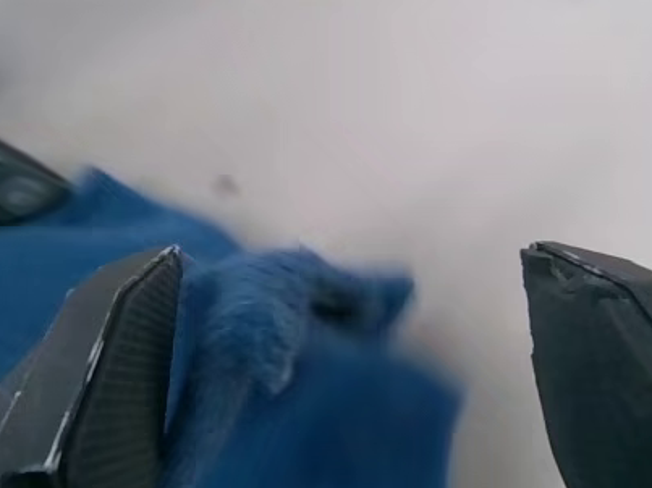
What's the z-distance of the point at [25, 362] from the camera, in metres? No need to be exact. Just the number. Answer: 0.07
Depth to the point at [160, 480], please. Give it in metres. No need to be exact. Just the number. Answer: 0.08
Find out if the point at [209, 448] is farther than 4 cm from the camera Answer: Yes.
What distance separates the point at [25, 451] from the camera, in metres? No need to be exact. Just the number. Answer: 0.06
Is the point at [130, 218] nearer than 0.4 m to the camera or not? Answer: Yes.
